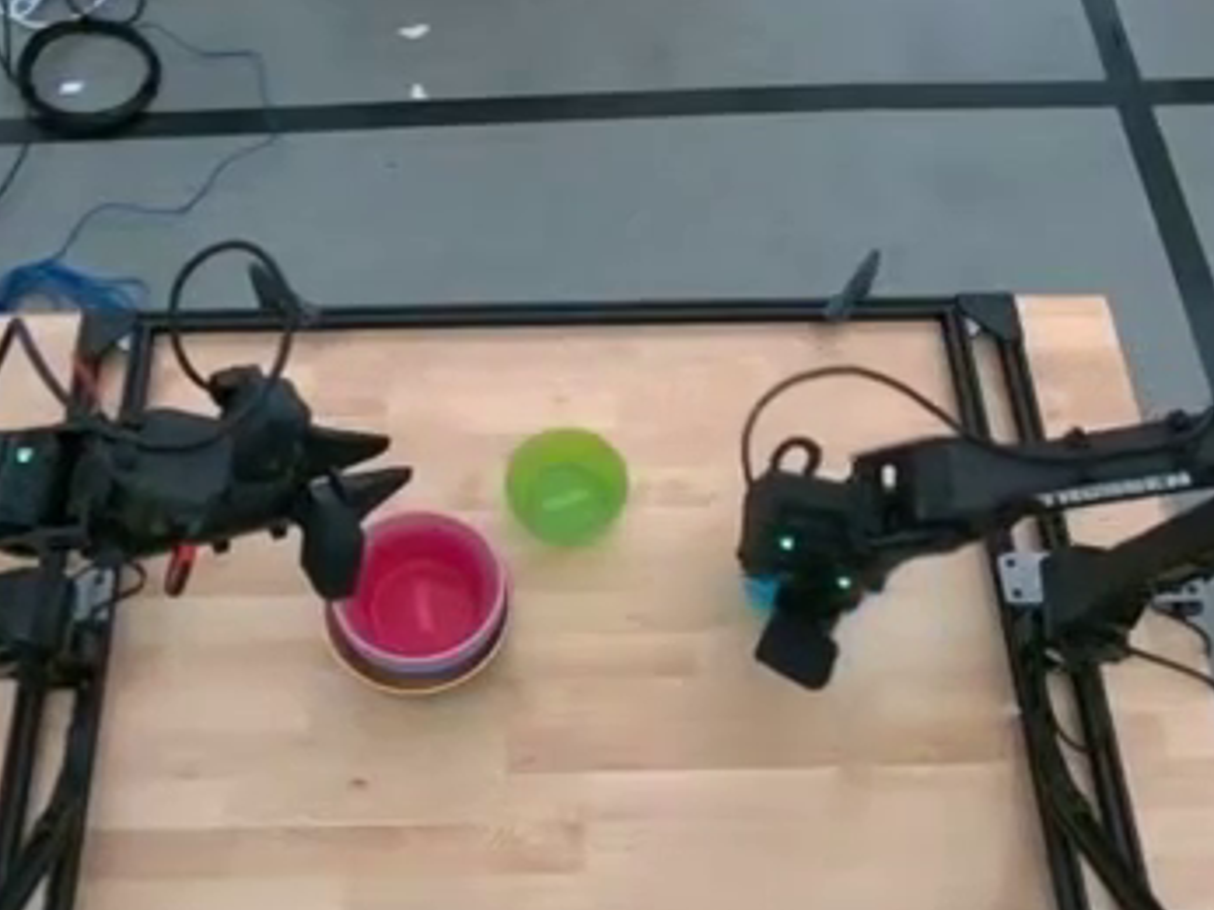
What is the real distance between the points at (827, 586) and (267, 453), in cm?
45.1
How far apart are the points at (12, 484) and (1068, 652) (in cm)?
82.2
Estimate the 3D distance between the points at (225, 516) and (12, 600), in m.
0.296
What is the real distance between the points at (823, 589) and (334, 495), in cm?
40.3
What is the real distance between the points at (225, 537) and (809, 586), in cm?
46.1
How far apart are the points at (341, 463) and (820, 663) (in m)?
0.402
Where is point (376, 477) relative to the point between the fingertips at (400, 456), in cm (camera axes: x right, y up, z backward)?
-1.2, -1.5, 3.8
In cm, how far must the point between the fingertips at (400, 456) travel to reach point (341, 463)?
4.4
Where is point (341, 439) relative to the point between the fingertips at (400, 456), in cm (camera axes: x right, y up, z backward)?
-4.1, 1.2, 1.4
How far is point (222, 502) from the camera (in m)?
0.715
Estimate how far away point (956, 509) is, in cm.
75.0
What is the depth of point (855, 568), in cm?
85.2
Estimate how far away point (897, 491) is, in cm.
78.5
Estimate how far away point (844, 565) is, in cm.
85.8
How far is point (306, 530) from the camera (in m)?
0.720
